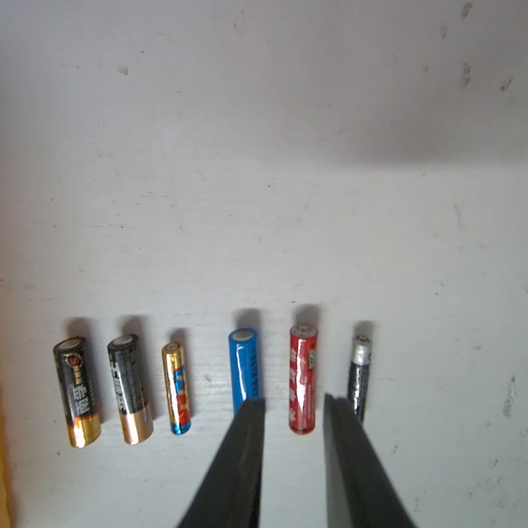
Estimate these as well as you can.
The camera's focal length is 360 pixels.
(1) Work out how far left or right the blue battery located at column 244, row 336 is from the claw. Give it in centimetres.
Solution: 2.1 cm to the left
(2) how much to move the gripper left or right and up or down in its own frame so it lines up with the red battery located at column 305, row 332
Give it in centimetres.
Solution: 0.7 cm to the right, then 3.1 cm down
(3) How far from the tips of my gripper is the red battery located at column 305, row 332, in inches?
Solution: 2.7 in
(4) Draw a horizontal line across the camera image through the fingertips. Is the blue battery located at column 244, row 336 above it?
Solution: yes
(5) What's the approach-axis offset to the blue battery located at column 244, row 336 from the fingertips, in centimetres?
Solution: 6.2 cm
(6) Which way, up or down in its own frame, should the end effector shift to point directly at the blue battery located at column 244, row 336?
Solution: down
